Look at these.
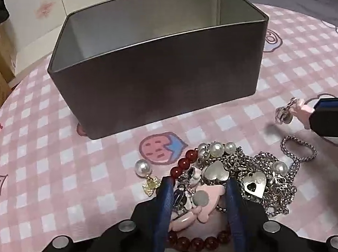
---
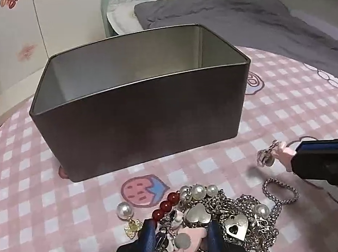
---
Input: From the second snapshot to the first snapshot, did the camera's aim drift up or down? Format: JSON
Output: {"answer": "down"}
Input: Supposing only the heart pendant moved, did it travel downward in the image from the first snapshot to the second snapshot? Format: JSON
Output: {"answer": "yes"}
